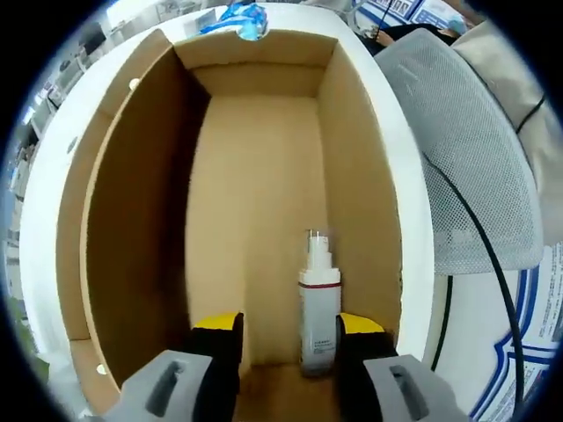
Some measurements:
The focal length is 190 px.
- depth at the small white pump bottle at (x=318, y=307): 113 millimeters
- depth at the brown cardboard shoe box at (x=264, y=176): 157 millimeters
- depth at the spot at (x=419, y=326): 162 millimeters
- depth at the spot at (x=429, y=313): 166 millimeters
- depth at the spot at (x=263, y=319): 140 millimeters
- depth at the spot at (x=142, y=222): 101 millimeters
